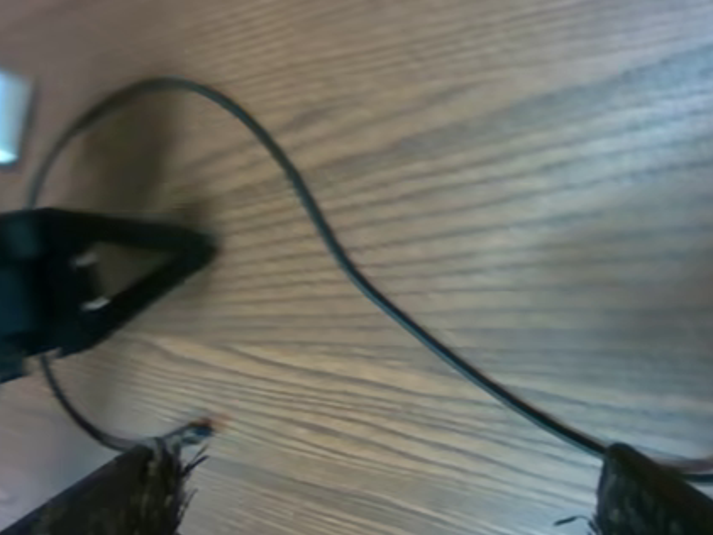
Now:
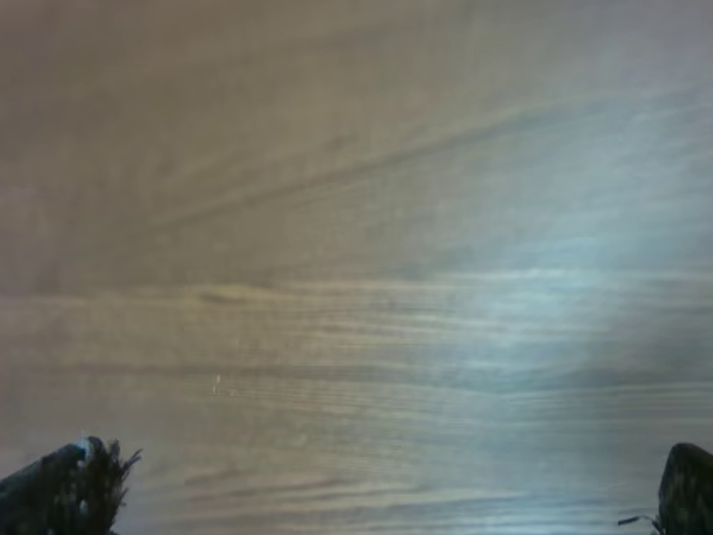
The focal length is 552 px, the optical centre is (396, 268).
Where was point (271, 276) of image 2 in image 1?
[226, 334]
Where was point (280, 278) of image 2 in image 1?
[237, 338]
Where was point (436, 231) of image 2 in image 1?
[477, 292]
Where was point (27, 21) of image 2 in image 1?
out of view
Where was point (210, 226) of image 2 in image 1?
hidden
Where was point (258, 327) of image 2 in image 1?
[217, 405]
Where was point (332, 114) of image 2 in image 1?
[289, 58]
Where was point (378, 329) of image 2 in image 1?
[384, 444]
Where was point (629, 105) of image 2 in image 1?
out of view
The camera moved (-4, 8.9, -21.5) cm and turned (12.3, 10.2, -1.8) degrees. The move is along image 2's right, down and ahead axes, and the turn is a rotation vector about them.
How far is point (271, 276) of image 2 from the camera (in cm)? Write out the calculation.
Match in image 1: (226, 334)
Lens distortion: small
Without the rotation = (226, 334) rotated by (-12.3, -10.2, 1.8) degrees = (94, 462)
Disparity in y = 462 − 276 = 186 px
Pixels from centre = 462 − 268 = 194 px
Depth = (focal length × move down − pixels from centre × move ahead) ÷ disparity = (552 × 8.9 − 194 × (-21.5)) ÷ 186 = (4912.8 − (-4171)) ÷ 186 = 9083.8 ÷ 186 = 48.8 cm
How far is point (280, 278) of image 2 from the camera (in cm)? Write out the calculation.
Match in image 1: (237, 338)
Lens distortion: small
Without the rotation = (237, 338) rotated by (-12.3, -10.2, 1.8) degrees = (106, 467)
Disparity in y = 467 − 278 = 189 px
Pixels from centre = 467 − 268 = 199 px
Depth = (focal length × move down − pixels from centre × move ahead) ÷ disparity = (552 × 8.9 − 199 × (-21.5)) ÷ 189 = (4912.8 − (-4278.5)) ÷ 189 = 9191.3 ÷ 189 = 48.6 cm
